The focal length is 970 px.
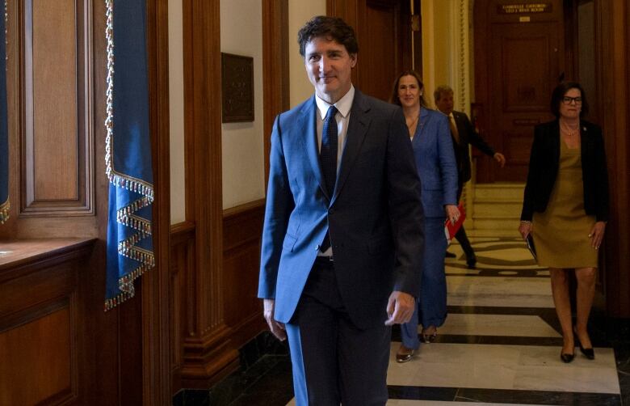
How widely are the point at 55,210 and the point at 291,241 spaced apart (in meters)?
1.27

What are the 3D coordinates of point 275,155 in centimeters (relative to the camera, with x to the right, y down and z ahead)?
(-12, -15, 300)

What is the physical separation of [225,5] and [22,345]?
8.13 ft

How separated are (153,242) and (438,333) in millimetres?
2924

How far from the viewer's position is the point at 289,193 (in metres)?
3.00

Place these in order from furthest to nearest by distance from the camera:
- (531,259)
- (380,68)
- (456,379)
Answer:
(531,259) → (380,68) → (456,379)

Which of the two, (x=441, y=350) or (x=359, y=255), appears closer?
(x=359, y=255)

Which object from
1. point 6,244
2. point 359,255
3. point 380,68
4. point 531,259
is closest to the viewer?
point 359,255

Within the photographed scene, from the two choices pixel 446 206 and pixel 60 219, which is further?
pixel 446 206

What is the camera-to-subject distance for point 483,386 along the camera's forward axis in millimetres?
5047

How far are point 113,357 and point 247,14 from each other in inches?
95.2

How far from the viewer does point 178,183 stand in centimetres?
460

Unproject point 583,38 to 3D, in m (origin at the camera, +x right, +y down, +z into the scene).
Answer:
(1.83, -1.12, 6.64)

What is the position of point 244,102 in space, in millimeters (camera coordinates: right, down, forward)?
(-400, -569, 5500)

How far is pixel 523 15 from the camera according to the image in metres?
13.9

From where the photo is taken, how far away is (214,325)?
16.3 feet

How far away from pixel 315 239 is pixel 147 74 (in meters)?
1.35

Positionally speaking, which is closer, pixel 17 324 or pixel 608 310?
pixel 17 324

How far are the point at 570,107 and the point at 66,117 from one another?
2970 millimetres

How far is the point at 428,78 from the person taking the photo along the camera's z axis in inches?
500

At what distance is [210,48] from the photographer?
482 centimetres

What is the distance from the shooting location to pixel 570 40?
44.9ft

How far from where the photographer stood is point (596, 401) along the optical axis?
472cm
